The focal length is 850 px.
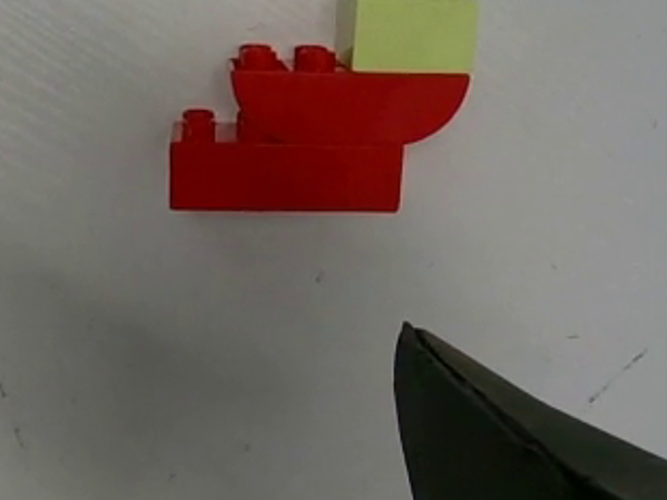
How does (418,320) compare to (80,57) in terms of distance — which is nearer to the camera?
(80,57)

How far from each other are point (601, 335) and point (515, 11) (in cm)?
11.2

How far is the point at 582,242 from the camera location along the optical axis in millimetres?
286

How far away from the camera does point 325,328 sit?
0.924 ft

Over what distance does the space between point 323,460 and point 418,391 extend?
0.556 ft

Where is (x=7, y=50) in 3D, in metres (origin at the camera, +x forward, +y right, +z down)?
(0.237, -0.096, -0.059)

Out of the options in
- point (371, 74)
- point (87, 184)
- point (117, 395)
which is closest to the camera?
point (371, 74)

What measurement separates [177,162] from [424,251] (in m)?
0.092

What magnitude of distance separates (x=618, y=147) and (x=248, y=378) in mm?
138

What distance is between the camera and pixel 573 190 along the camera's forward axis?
28.0 cm

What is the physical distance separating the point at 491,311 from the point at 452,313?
13mm

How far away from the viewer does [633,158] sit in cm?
28.0

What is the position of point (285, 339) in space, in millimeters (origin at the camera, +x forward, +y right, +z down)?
(281, -17, 30)

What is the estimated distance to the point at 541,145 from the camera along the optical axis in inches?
10.75

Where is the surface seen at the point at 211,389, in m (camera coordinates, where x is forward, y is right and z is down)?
(0.282, -0.041, 0.047)

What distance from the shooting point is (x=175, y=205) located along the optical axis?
22.8 cm

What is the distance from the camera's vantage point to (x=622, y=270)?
0.292 metres

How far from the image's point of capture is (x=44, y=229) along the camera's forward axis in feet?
0.839

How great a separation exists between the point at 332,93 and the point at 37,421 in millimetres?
150

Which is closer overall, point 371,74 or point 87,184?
point 371,74

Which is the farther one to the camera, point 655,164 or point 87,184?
point 655,164

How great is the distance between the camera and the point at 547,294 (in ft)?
0.952

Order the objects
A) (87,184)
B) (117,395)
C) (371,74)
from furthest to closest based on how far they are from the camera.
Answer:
(117,395) → (87,184) → (371,74)
